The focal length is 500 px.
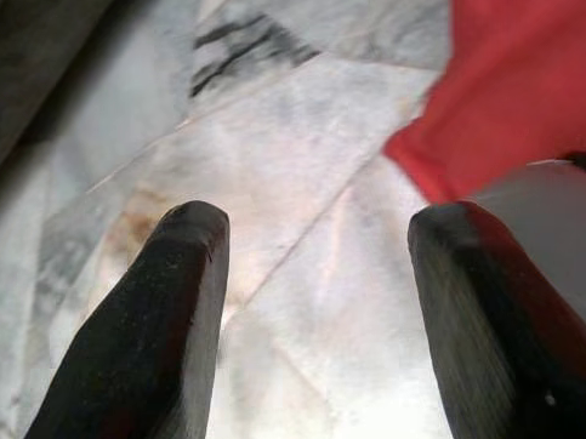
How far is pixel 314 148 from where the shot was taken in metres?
0.579

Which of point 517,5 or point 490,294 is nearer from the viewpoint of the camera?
point 490,294

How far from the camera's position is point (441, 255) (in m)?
0.084

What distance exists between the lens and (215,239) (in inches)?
3.32

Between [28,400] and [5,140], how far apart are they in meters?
0.392

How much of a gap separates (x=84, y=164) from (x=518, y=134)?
2.145 ft

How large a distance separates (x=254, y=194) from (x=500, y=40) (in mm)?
370

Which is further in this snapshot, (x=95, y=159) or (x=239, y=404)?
(x=95, y=159)

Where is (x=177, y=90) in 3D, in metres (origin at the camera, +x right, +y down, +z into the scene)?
(-0.167, -0.187, 0.700)

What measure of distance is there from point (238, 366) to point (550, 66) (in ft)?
1.481

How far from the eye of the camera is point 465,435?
7.7 centimetres

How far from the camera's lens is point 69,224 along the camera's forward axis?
0.759m

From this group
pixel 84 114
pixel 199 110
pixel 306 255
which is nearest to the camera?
pixel 306 255

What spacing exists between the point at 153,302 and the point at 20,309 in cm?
83.7

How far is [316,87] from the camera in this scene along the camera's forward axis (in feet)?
1.939

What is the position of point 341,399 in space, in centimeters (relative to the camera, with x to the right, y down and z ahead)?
(5.0, 18.5, 51.8)

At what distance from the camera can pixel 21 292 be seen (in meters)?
0.786

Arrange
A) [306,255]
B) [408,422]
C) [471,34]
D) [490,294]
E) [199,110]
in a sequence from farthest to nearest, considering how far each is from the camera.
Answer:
[199,110], [306,255], [408,422], [471,34], [490,294]

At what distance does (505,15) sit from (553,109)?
6.3 centimetres

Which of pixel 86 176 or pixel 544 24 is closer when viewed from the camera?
pixel 544 24

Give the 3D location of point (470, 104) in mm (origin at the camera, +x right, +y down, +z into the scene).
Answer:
(126, -82, 349)

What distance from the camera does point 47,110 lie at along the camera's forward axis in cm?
83.2

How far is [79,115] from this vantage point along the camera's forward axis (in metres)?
0.797
